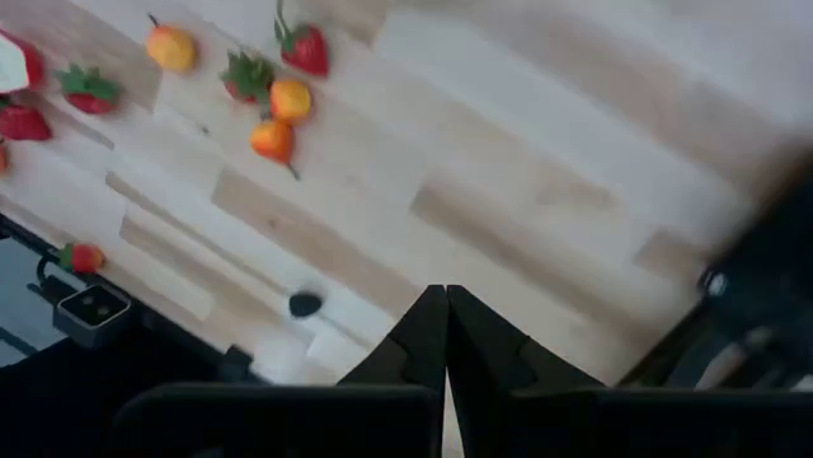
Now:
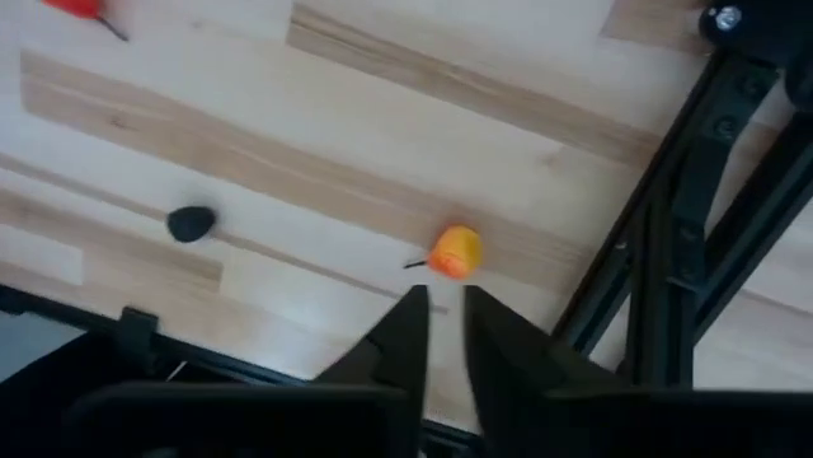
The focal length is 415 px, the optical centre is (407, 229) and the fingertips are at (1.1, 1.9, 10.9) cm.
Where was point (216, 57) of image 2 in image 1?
[358, 205]
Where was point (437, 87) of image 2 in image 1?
[505, 261]
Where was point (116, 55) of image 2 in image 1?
[290, 187]
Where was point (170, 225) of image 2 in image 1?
[290, 302]
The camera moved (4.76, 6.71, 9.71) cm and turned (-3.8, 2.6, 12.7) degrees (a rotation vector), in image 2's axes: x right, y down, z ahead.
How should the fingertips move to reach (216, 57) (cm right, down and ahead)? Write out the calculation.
Match in image 1: (358, 205)
Lens distortion: small
With the camera's turn undone = (358, 205) rotated by (3.8, -2.6, -12.7) degrees = (331, 191)
Disparity in y = 191 − 57 = 134 px
Pixels from centre = 191 − 229 = -38 px
Depth = (focal length × move down − pixels from centre × move ahead) / disparity = (415 × 6.71 − (-38) × 9.71) / 134 = (2784.65 − (-368.98)) / 134 = 3153.63 / 134 = 23.5 cm
Right of the camera ≈ -11.0 cm
Down from the camera ≈ -9.8 cm
From the fingertips = (right, down, depth) − fingertips = (-11.0, -9.8, 23.5) − (1.1, 1.9, 10.9) = (-12.1, -11.7, 12.6) cm
Is that point where the fingertips would close? no
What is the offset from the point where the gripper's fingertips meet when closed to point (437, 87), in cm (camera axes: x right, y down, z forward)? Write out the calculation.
Match in image 1: (505, 261)
Lens distortion: small
With the camera's turn undone = (505, 261) rotated by (3.8, -2.6, -12.7) degrees = (487, 213)
Disparity in y = 213 − 87 = 126 px
Pixels from centre = 213 − 229 = -16 px
Depth = (focal length × move down − pixels from centre × move ahead) / disparity = (415 × 6.71 − (-16) × 9.71) / 126 = (2784.65 − (-155.36)) / 126 = 2940.01 / 126 = 23.3 cm
Right of the camera = (x − centre x) × depth / focal length = (437 − 407) × 23.3 / 415 = 1.7 cm
Down from the camera = (y − centre y) × depth / focal length = (87 − 229) × 23.3 / 415 = -8.0 cm
From the fingertips = (right, down, depth) − fingertips = (1.7, -8.0, 23.3) − (1.1, 1.9, 10.9) = (0.6, -9.9, 12.4) cm
Is that point where the fingertips would close? no
